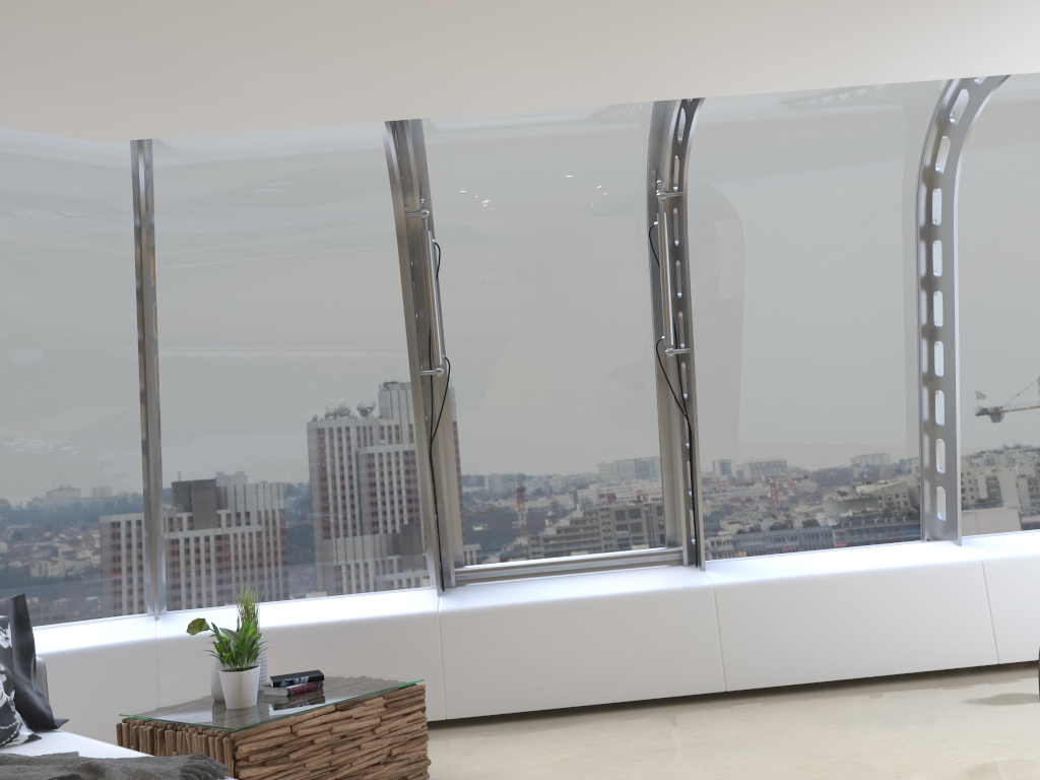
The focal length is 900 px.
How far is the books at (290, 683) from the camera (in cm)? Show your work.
Opposite edges: (263, 688), (323, 680)
Physical span ≈ 26.8 cm
Span in the image = √((323 - 263)² + (688 - 680)²) = 61 px
Distance = focal length · physical span / span in the image = 900 · 26.8 / 61 = 395.4 cm
